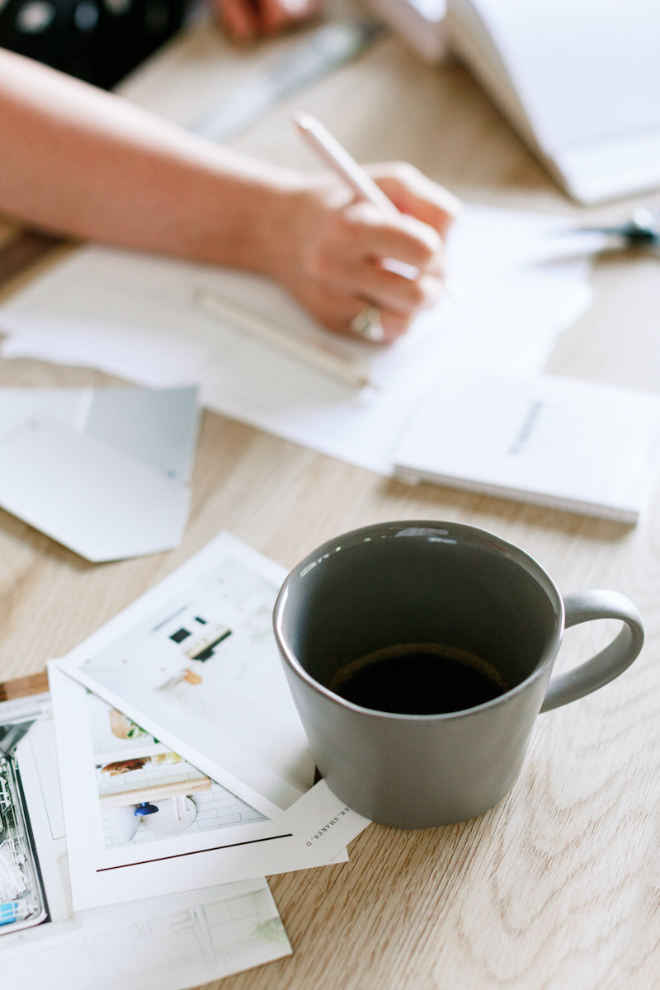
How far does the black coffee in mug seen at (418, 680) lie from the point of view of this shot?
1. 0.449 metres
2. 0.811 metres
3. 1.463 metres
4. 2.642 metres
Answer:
1.
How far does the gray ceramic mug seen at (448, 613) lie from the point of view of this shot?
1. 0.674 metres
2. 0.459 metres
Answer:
2.
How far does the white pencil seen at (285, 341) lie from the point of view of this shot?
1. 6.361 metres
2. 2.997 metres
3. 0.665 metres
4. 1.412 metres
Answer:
3.
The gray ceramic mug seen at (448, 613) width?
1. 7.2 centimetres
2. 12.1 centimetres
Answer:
2.
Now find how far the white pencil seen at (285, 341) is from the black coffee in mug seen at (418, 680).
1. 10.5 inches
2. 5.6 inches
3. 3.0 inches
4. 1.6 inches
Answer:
1.
